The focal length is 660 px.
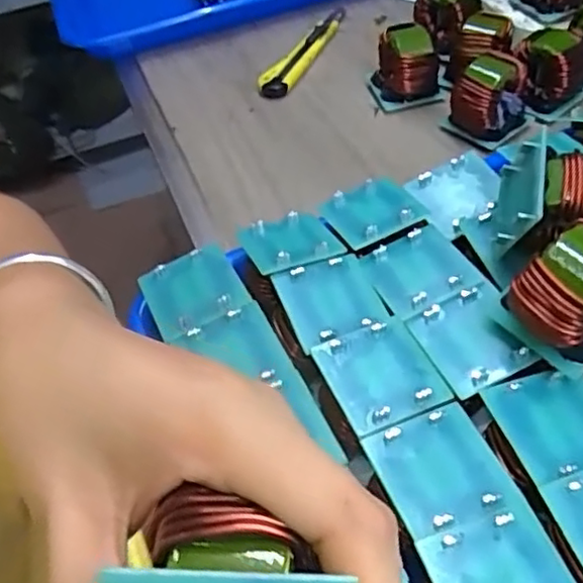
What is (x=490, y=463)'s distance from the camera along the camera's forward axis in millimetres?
256

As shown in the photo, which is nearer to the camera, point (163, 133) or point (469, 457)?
point (469, 457)

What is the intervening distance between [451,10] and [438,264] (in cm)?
27.4

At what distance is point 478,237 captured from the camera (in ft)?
1.089

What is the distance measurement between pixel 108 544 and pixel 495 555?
146mm

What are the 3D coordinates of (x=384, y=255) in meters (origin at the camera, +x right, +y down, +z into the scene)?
(0.047, -0.018, 0.332)

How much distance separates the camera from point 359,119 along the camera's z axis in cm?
49.0

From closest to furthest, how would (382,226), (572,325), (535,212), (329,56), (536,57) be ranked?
(572,325) < (535,212) < (382,226) < (536,57) < (329,56)

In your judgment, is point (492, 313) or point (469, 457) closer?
point (469, 457)

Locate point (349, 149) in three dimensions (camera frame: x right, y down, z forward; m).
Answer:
(0.041, -0.102, 0.467)

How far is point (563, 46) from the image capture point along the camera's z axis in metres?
0.441

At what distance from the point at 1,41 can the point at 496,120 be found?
5.137 ft

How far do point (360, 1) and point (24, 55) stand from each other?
1313mm

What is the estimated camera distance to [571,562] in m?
0.230

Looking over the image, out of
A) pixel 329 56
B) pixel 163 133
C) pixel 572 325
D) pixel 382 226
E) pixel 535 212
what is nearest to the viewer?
pixel 572 325

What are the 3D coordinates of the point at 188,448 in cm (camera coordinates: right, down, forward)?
(-2.2, 3.3, 13.8)

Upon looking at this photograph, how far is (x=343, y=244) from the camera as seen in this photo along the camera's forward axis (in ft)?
1.091

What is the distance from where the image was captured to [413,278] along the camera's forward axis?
0.319 m

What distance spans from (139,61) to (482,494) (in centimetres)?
47.2

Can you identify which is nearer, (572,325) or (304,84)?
(572,325)

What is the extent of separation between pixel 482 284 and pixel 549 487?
0.100 metres

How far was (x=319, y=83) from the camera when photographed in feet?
1.748

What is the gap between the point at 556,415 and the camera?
266mm
